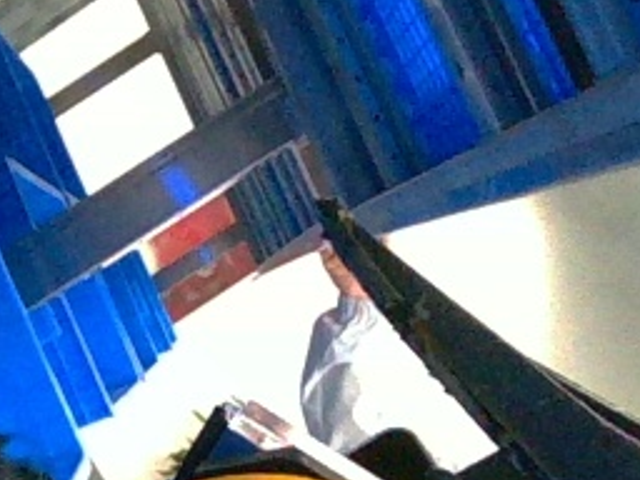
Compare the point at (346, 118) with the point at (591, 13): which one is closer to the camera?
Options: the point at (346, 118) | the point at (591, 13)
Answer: the point at (591, 13)
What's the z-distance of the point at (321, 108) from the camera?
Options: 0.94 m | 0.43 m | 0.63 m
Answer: 0.94 m
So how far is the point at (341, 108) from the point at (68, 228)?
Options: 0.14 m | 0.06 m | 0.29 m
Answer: 0.29 m
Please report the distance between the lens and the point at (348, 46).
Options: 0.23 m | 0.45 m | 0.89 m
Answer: 0.89 m
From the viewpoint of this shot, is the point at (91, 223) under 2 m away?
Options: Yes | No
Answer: Yes
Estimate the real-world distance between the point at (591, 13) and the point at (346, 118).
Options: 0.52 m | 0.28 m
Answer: 0.52 m
